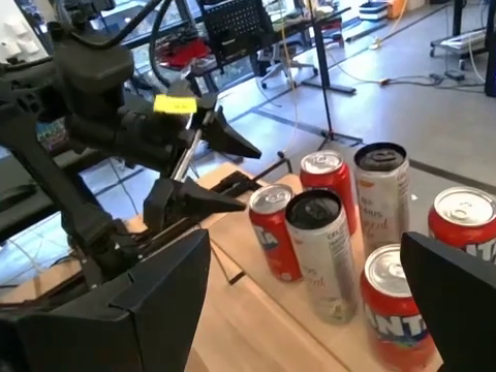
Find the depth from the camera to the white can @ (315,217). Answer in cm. 30.4
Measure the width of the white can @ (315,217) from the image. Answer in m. 0.051
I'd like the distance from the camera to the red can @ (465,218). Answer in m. 0.304
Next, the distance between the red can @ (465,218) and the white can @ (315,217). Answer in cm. 13.7
